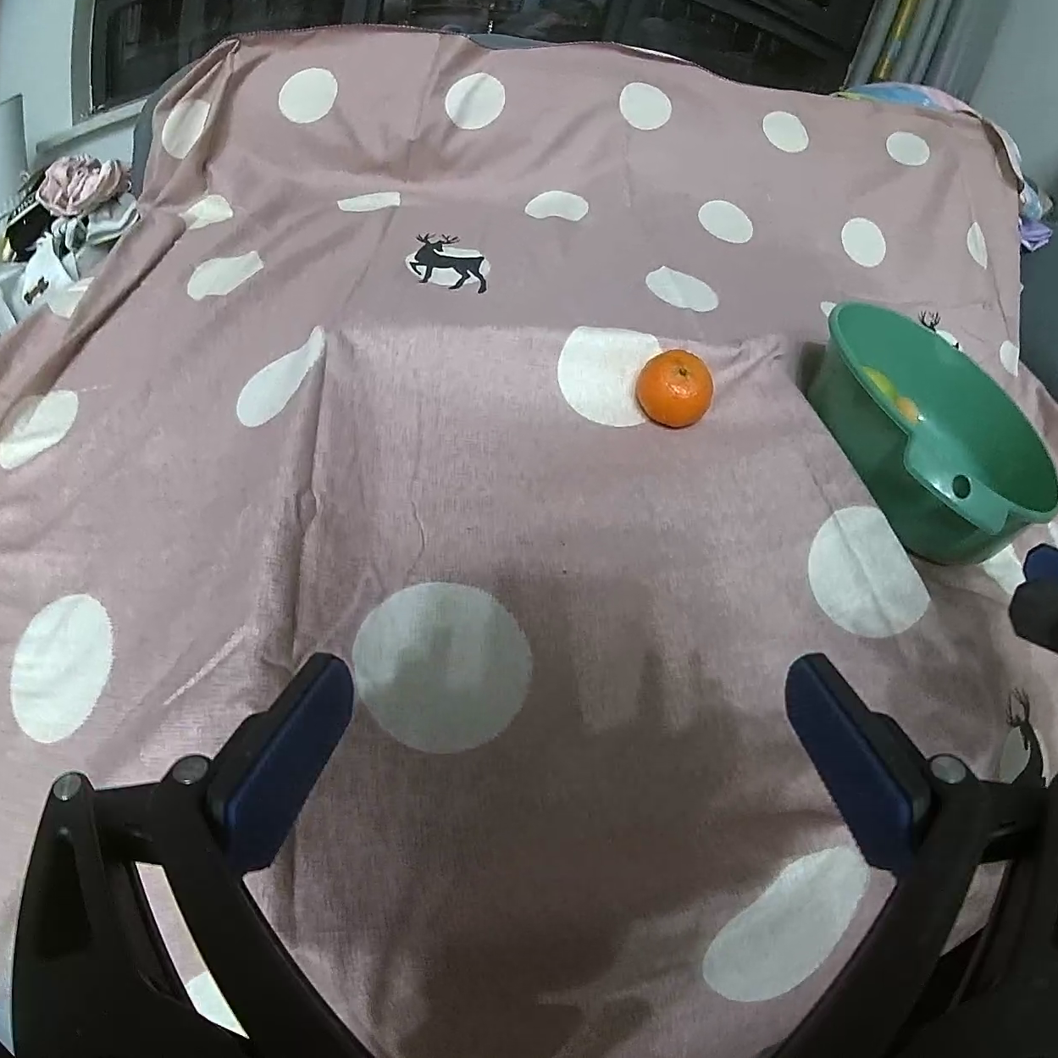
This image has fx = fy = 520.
How far is the green bowl near (966, 474) located from the orange near (674, 390)? No need to be exact. Don't use digits. Sixteen centimetres.
gripper aperture needed for the orange near (674, 390)? No need to be exact. Don't use digits. Four centimetres.
How much distance separates the camera from the green bowl near (966, 474)? No need to be exact. Don't use digits. Twenty centimetres.
